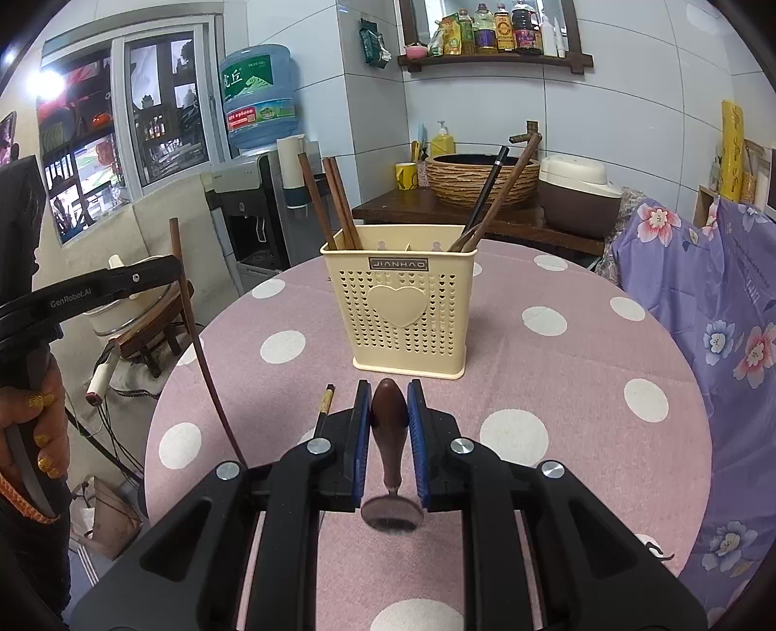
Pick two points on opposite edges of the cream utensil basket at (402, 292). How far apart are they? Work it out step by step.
Physical size ≈ 13.3 cm
Edge pixels: (334, 290), (468, 303)
Size in pixels = √((468 − 334)² + (303 − 290)²) = 135 px
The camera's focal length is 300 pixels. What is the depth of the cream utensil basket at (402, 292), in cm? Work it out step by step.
Distance from the camera = focal length × physical size / size in pixels = 300 × 13.3 / 135 = 29.6 cm
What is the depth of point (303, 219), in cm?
101.2
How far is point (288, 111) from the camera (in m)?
0.822
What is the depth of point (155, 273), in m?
0.151
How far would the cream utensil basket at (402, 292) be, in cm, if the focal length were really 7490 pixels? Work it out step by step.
Distance from the camera = focal length × physical size / size in pixels = 7490 × 13.3 / 135 = 737.9 cm
